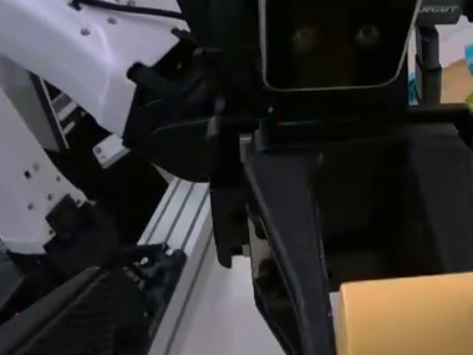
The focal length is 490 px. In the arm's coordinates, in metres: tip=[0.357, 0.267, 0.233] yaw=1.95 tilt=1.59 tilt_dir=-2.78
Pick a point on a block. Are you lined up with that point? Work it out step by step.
Block: pixel (415, 345)
Going straight down, the gripper lands at: (334, 345)
Error right in the image ~ 0.016 m
Error up in the image ~ -0.004 m
Image right, in the arm's axes = (cos(yaw), sin(yaw)) = (cos(1.95), sin(1.95)) = (-0.370, 0.929)
Image up, in the arm's axes = (-sin(yaw), cos(yaw)) = (-0.929, -0.370)
Move = error right * image right + error up * image up = 0.016 * (-0.370, 0.929) + (-0.004) * (-0.929, -0.370) = (-0.002, 0.016) m
New position = tip + move = (0.357, 0.267) + (-0.002, 0.016) = (0.355, 0.283) m
Distance to move = sqrt((-0.002)**2 + 0.016**2) = 0.016 m
Lined up (within 0.02 m)? 0.016 < 0.02, so yes
